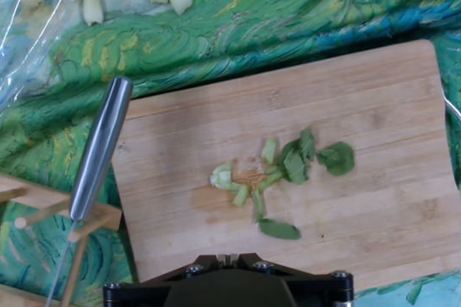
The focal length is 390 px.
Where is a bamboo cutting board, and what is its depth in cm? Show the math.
Pixel: (365, 101)
Opposite edges: (126, 220), (449, 152)
Size in the image = √((449 - 126)² + (220 - 152)²) = 330 px
True size ≈ 33.3 cm
Distance from the camera = focal length × true size / size in the image = 390 × 33.3 / 330 = 39.4 cm
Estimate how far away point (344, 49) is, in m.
0.387
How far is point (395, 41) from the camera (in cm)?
39.1
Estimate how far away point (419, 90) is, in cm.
38.8
